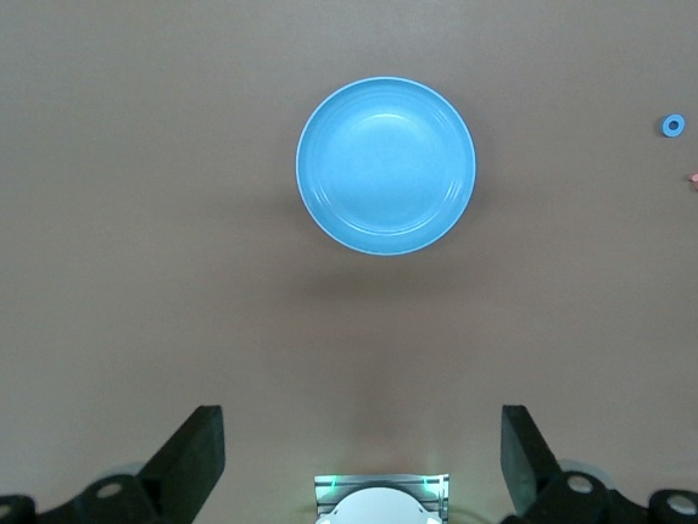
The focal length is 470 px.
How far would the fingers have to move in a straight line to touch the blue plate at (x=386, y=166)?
15.6 inches
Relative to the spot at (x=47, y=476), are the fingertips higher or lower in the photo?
higher
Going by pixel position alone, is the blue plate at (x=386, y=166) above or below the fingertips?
above
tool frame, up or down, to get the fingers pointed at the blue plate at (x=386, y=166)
up
